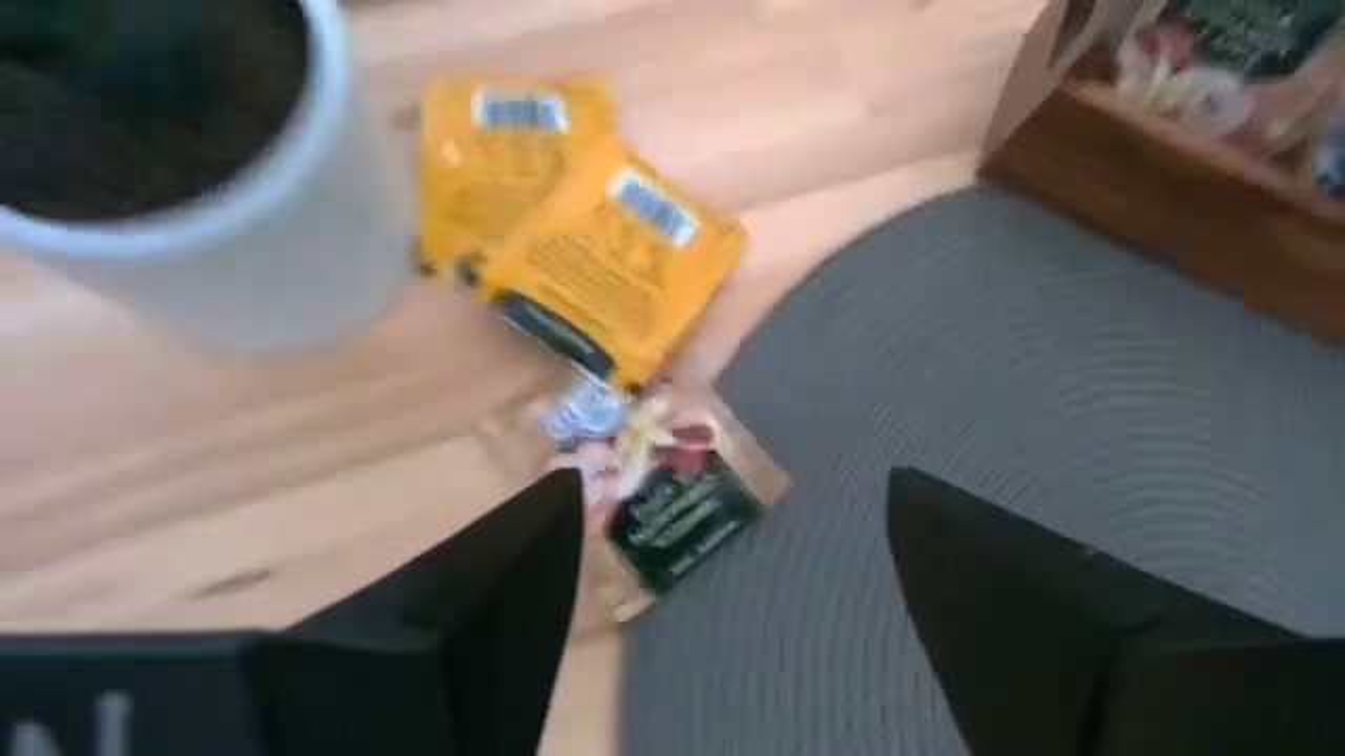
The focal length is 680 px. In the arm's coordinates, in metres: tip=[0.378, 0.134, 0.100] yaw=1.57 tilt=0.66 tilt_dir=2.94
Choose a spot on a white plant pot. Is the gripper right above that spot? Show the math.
White plant pot: pixel (190, 169)
Going straight down, the gripper lands at: (661, 546)
Offset right in the picture ≈ -0.117 m
Offset up in the picture ≈ 0.079 m
Picture right, in the arm's axes = (cos(yaw), sin(yaw)) = (cos(1.57), sin(1.57)) = (0.001, 1.000)
Picture up, in the arm's axes = (-sin(yaw), cos(yaw)) = (-1.000, 0.001)
Move = offset right × picture right + offset up × picture up = -0.117 × (0.001, 1.000) + 0.079 × (-1.000, 0.001) = (-0.079, -0.117) m
New position = tip + move = (0.378, 0.134) + (-0.079, -0.117) = (0.299, 0.017) m
Length of the move = √((-0.079)² + (-0.117)²) = 0.141 m
Lined up (within 0.02 m)? 0.141 ≥ 0.02, so no
